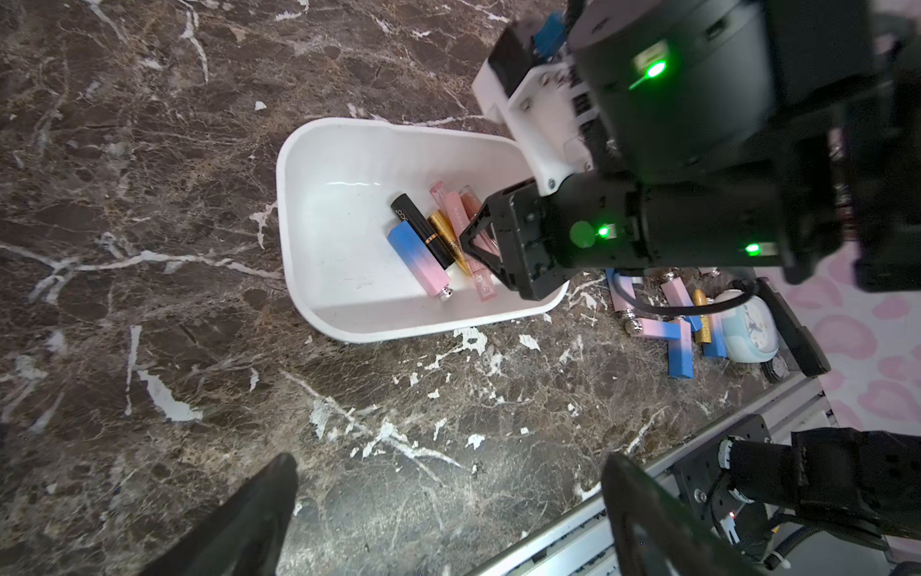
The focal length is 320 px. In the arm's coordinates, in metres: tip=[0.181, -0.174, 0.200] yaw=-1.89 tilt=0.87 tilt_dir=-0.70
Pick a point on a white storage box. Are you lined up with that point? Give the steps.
White storage box: at (347, 162)
Going straight down, the gripper lands at: (354, 425)
Error right in the picture ≈ -0.029 m
Error up in the picture ≈ 0.205 m
Picture right, in the arm's axes = (cos(yaw), sin(yaw)) = (cos(-1.89), sin(-1.89)) = (-0.314, -0.949)
Picture up, in the arm's axes = (-sin(yaw), cos(yaw)) = (0.949, -0.314)
Move = error right × picture right + error up × picture up = -0.029 × (-0.314, -0.949) + 0.205 × (0.949, -0.314) = (0.204, -0.037) m
Goal = tip + move = (0.181, -0.174) + (0.204, -0.037) = (0.385, -0.211) m
Distance to move = √(0.204² + (-0.037)²) = 0.207 m
Lined up (within 0.02 m)? 0.207 ≥ 0.02, so no
